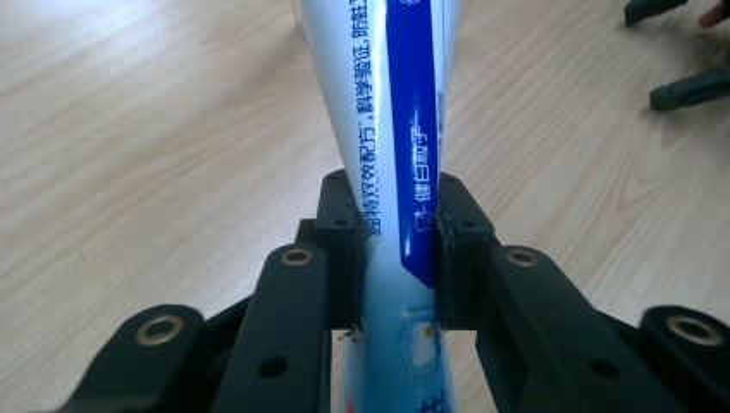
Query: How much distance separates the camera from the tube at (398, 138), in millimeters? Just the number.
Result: 80
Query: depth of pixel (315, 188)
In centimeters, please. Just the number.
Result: 23.5
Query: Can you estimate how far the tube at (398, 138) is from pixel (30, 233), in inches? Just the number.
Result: 9.3
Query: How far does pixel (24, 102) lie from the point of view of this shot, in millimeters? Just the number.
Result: 236
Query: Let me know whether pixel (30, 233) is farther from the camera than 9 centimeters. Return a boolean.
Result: true
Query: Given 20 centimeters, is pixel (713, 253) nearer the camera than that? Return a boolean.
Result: false
